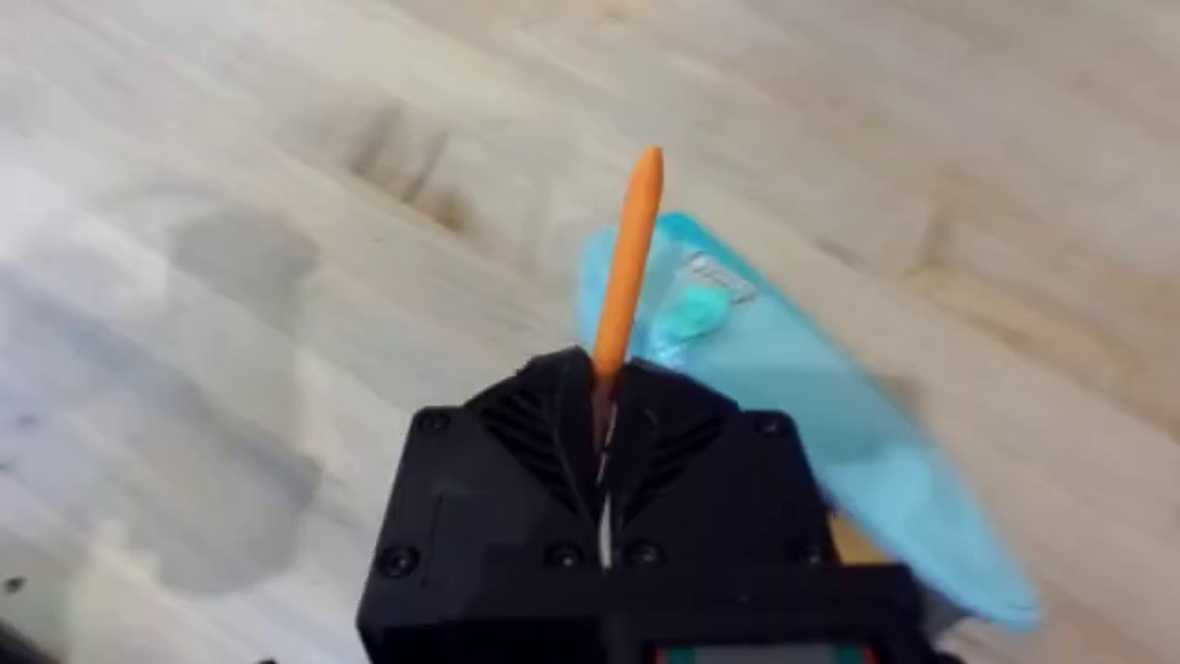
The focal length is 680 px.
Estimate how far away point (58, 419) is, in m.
0.357
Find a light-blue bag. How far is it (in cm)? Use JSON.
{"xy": [830, 434], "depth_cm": 25.5}
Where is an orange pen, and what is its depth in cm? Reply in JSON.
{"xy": [625, 260], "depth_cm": 19.5}
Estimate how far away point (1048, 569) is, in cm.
32.2
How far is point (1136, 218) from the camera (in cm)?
33.8
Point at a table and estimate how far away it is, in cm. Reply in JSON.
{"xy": [224, 222], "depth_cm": 36.6}
